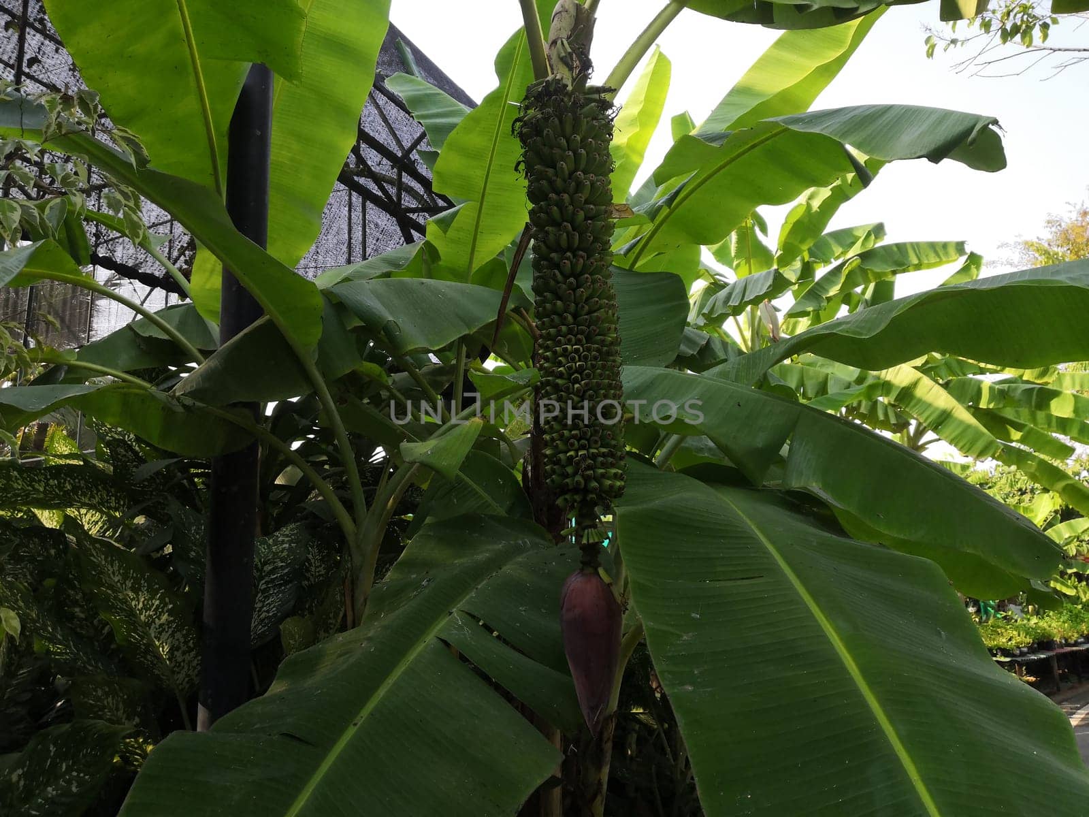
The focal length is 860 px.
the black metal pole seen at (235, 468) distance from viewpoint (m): 2.37
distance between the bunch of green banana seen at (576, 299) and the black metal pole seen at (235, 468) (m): 1.16
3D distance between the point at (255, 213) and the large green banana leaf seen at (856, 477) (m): 1.67
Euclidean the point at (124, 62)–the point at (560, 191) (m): 1.10
